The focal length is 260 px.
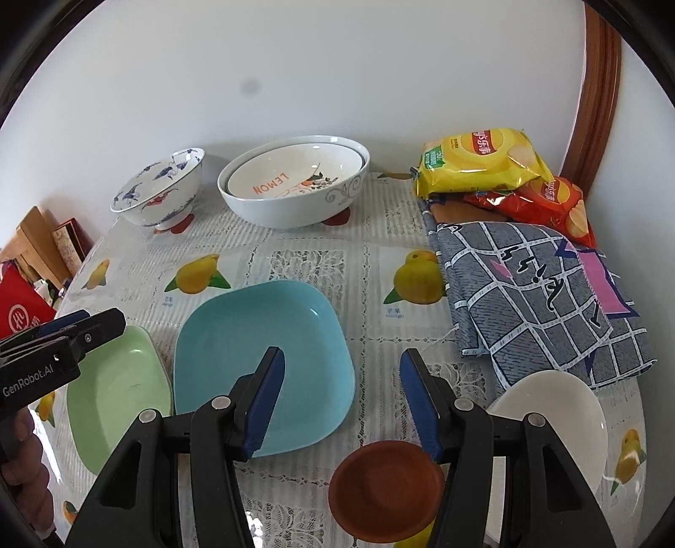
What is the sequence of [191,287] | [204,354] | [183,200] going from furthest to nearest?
1. [183,200]
2. [191,287]
3. [204,354]

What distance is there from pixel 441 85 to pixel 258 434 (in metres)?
0.456

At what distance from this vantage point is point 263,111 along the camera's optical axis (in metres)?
0.334

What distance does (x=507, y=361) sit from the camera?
0.150m

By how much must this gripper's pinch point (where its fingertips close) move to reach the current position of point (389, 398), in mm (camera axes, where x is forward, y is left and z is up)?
(54, -34, -47)

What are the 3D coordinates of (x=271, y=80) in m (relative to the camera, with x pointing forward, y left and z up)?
(0.294, 0.110, 0.318)

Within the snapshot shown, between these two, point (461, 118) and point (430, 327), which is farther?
point (461, 118)

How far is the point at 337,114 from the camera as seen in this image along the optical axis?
34.1 centimetres

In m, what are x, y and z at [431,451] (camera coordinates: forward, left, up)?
(0.064, -0.027, -0.049)

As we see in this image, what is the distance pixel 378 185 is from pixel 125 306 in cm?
39.5

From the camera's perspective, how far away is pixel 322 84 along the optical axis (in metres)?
0.304

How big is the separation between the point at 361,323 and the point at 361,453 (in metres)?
0.114

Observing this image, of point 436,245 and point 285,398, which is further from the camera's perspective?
point 436,245

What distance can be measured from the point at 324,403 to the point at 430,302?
0.438 ft

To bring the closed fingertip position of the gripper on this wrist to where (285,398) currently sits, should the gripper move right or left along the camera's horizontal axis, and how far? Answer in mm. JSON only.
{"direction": "left", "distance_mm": 45}

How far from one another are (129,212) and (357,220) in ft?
1.044

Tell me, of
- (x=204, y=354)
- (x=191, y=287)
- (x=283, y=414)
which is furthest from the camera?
(x=191, y=287)

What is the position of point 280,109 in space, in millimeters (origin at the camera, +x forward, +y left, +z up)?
(333, 98, 282)

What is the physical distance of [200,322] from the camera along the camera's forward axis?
20.8 cm

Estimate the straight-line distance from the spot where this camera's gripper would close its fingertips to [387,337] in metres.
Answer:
0.093

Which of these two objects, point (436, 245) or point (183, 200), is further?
point (183, 200)

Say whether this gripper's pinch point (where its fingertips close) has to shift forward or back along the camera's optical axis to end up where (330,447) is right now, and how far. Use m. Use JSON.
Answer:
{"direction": "forward", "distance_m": 0.033}

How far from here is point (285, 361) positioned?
200 mm

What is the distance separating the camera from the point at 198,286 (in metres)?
0.256

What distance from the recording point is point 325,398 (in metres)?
0.177

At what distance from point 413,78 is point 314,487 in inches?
19.48

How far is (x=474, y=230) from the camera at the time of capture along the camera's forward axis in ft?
0.752
